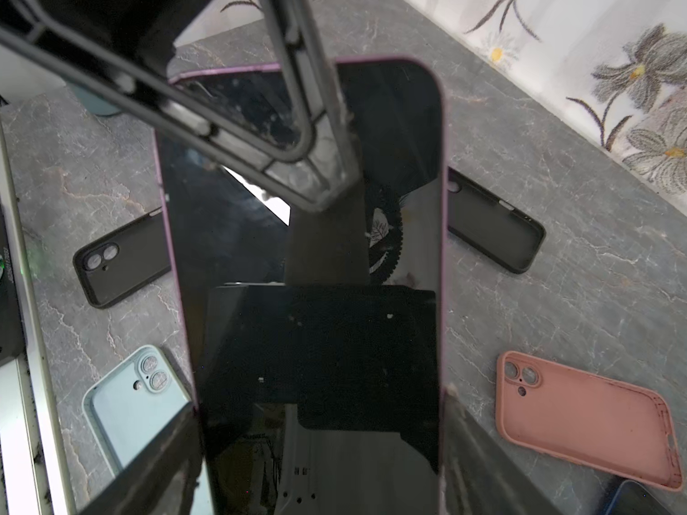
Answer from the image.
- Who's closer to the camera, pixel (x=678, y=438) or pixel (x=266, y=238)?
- pixel (x=266, y=238)
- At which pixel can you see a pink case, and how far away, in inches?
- (x=587, y=420), 12.1 in
